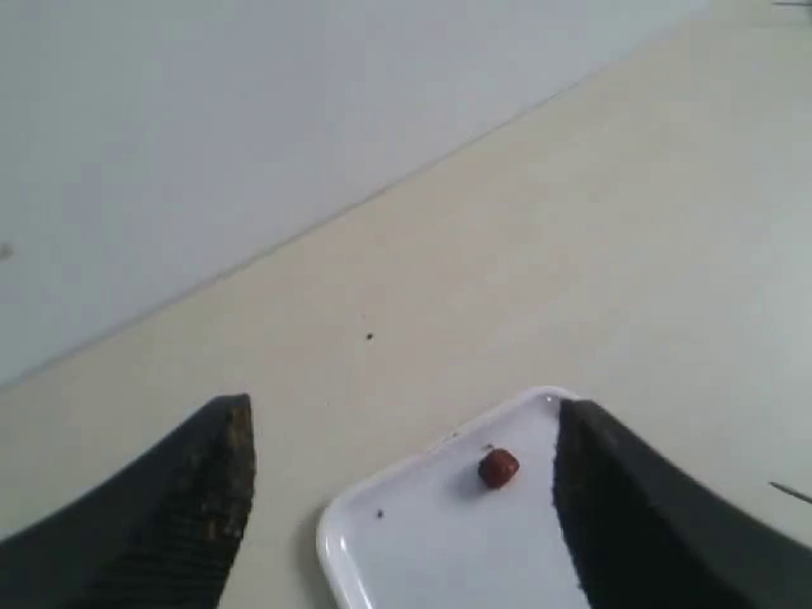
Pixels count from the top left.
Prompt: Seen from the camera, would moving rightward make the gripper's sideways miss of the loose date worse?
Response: no

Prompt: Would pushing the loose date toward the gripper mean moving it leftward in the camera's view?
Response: yes

